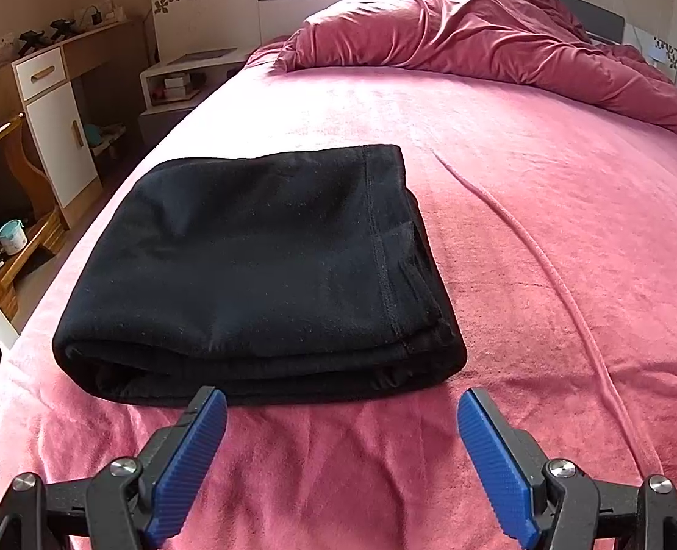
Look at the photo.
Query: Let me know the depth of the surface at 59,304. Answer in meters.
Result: About 0.307 m.
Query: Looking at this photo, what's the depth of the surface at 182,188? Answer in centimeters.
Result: It's roughly 28.0 cm from the lens.
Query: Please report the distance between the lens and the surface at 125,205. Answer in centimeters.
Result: Maybe 27.5 cm.
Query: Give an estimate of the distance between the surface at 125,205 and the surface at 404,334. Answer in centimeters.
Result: Around 24.5 cm, point to point.
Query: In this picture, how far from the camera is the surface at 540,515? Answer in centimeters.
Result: Somewhere near 6.0 cm.
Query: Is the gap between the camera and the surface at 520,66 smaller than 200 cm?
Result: yes
